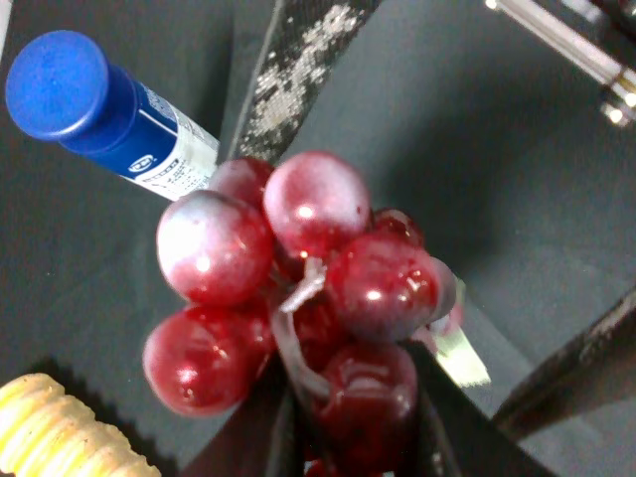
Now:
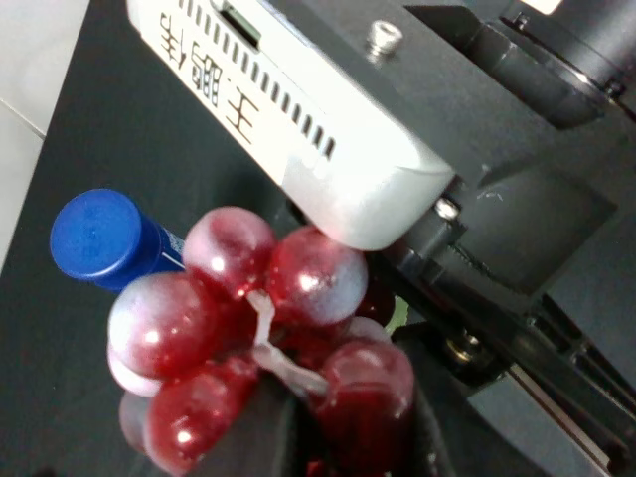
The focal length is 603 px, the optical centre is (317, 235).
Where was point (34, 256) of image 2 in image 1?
[14, 137]
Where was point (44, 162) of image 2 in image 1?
[15, 31]
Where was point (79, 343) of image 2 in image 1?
[70, 228]
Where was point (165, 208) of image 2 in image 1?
[152, 77]
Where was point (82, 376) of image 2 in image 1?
[77, 262]
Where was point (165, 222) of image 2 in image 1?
[153, 92]
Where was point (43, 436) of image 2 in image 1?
[40, 325]
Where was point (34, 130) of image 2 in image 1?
out of view
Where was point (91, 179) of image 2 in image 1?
hidden
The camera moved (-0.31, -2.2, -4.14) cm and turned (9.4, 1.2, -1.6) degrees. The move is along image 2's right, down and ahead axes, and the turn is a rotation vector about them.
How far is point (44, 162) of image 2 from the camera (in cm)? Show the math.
In image 1: (15, 31)
Lens distortion: small
Without the rotation = (15, 31) rotated by (-9.4, -1.2, 1.6) degrees = (16, 127)
Disparity in y = 127 - 162 = -35 px
Pixels from centre = 127 - 235 = -108 px
Depth = (focal length * move down - pixels from centre * move ahead) / disparity = (603 * (-2.2) - (-108) * (-4.14)) / (-35) = (-1326.6 - 447.12) / (-35) = -1773.72 / (-35) = 50.7 cm
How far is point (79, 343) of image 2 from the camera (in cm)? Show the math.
In image 1: (70, 228)
Lens distortion: small
Without the rotation = (70, 228) rotated by (-9.4, -1.2, 1.6) degrees = (51, 321)
Disparity in x = 51 - 79 = -28 px
Pixels from centre = 51 - 317 = -266 px
Depth = (focal length * move right - pixels from centre * move ahead) / disparity = (603 * (-0.31) - (-266) * (-4.14)) / (-28) = (-186.93 - 1101.24) / (-28) = -1288.17 / (-28) = 46.0 cm
